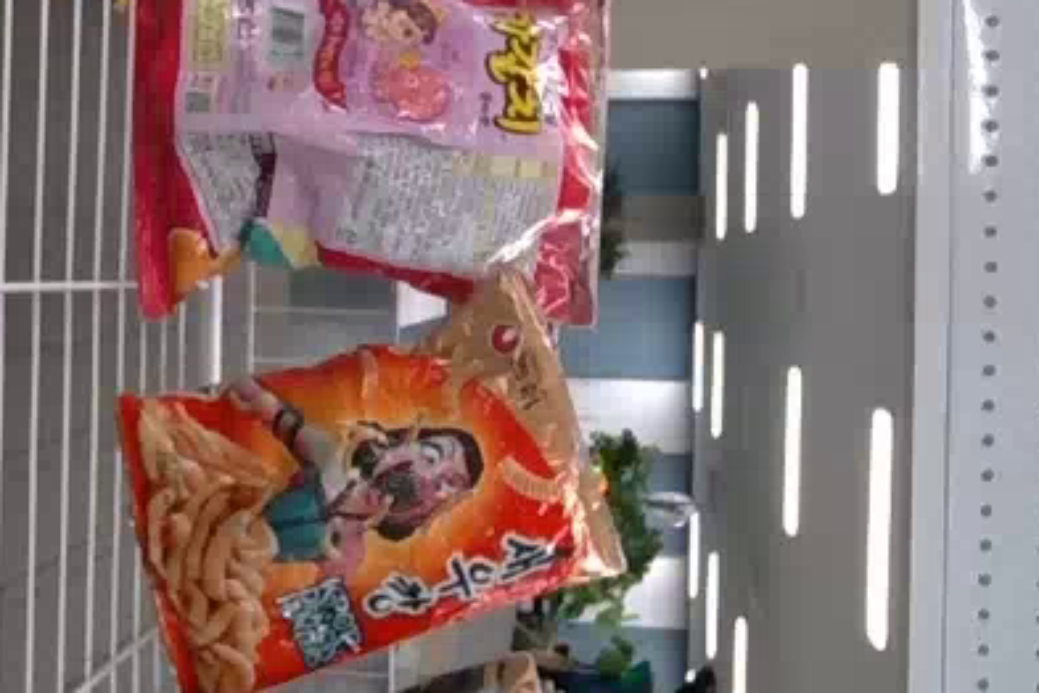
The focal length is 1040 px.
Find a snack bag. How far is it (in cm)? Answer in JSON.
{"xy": [350, 503], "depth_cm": 44.1}
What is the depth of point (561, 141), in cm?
47.4
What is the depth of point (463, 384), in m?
0.448
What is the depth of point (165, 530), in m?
0.456
